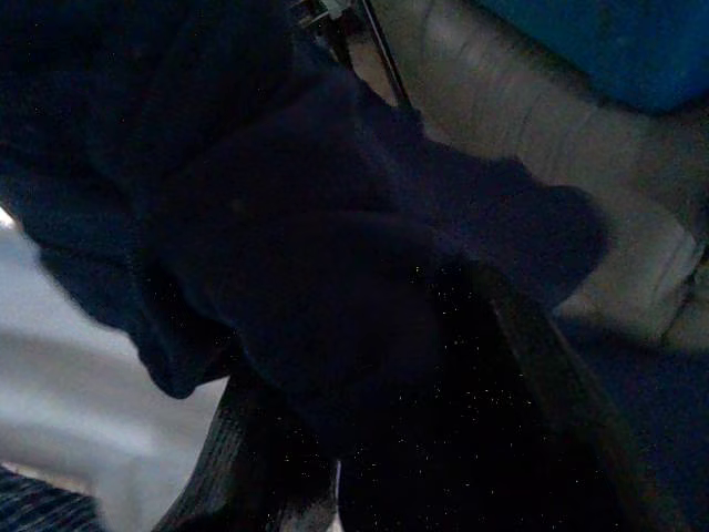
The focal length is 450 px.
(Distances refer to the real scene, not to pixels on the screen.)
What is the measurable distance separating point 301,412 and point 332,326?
0.53 inches

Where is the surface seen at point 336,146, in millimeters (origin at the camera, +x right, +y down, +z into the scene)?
(-3, -19, 74)

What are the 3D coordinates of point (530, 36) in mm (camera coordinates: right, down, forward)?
(185, -240, 472)

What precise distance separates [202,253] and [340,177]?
0.99 inches

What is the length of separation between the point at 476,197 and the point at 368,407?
2.67 inches

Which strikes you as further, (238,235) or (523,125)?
(523,125)

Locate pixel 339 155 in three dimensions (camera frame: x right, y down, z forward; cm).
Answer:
(-0.3, -1.7, 7.3)

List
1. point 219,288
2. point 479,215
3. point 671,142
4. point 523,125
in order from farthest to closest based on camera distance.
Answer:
1. point 523,125
2. point 671,142
3. point 479,215
4. point 219,288

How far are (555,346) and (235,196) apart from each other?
51 mm

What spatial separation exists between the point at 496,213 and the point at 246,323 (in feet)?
0.249

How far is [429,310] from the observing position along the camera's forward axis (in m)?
0.071

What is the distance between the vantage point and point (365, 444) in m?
0.065

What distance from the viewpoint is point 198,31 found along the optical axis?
0.213 ft

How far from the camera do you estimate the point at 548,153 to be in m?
0.467

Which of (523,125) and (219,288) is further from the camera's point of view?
(523,125)

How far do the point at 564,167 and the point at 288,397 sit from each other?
459mm

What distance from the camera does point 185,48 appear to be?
65 millimetres

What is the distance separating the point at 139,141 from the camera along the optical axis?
0.211 ft

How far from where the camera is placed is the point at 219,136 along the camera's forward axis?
0.068 m

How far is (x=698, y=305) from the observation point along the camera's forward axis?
40.6cm

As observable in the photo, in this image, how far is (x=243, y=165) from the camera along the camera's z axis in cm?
6.6

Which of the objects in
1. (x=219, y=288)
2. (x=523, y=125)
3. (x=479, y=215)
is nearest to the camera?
(x=219, y=288)
